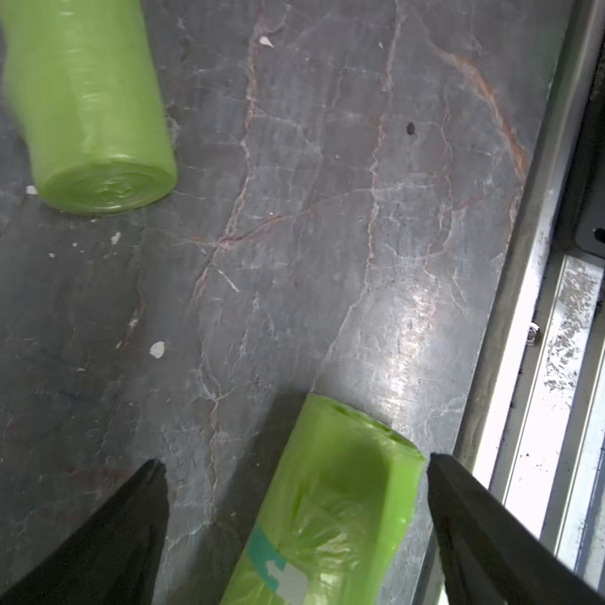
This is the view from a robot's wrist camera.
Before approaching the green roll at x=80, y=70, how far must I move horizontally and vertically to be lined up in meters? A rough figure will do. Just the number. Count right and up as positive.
-0.08, 0.10
